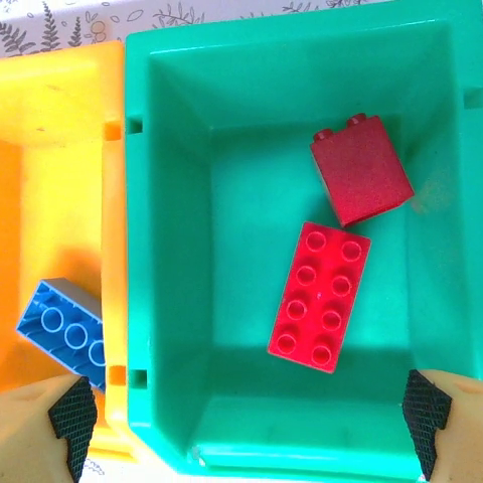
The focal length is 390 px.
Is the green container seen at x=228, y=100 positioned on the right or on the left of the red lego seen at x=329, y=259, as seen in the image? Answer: Left
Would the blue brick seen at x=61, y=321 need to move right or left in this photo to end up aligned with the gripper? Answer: Right
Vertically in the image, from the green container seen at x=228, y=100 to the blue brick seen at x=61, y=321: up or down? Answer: Down
